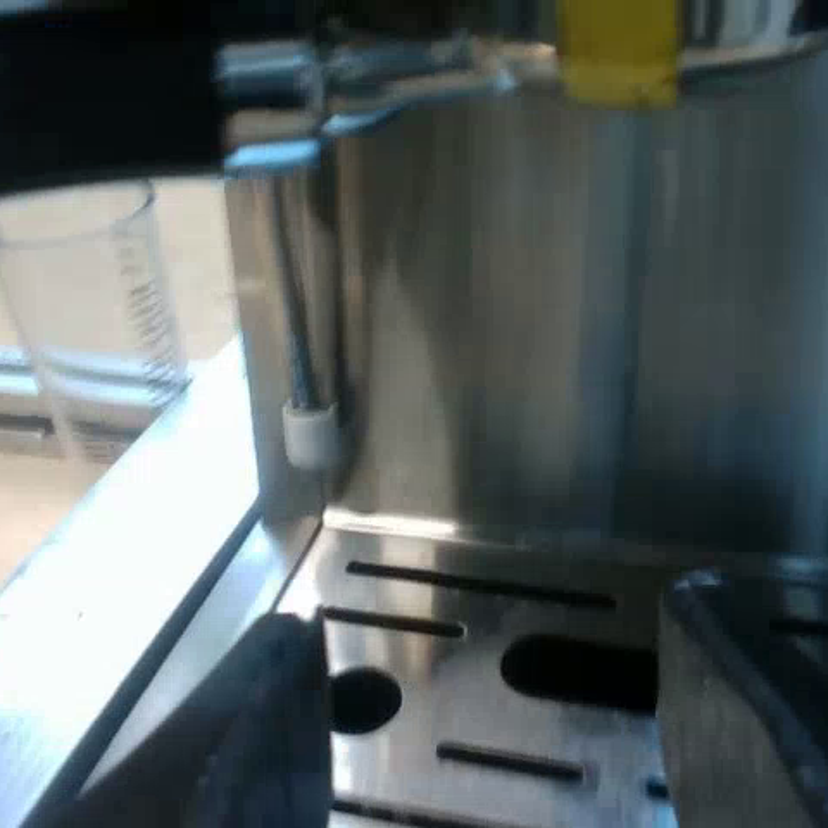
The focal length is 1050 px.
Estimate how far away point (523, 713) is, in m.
0.219
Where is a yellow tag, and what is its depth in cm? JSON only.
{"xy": [618, 43], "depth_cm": 14.3}
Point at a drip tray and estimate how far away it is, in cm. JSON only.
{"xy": [495, 677], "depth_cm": 22.8}
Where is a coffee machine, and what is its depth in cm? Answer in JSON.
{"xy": [606, 406], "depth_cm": 23.8}
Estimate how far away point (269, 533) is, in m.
0.280
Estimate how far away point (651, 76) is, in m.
0.146
